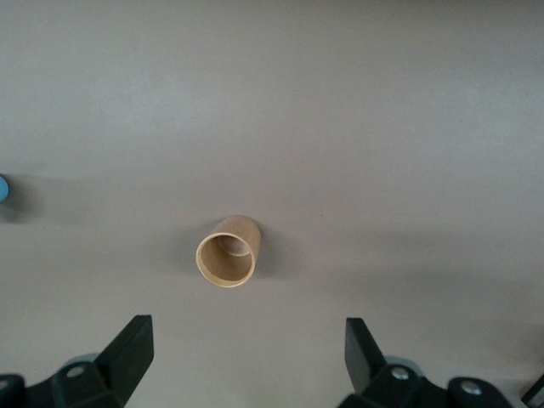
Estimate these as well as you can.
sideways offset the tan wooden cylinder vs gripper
2.6 in left.
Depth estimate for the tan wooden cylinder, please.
22.3 in.
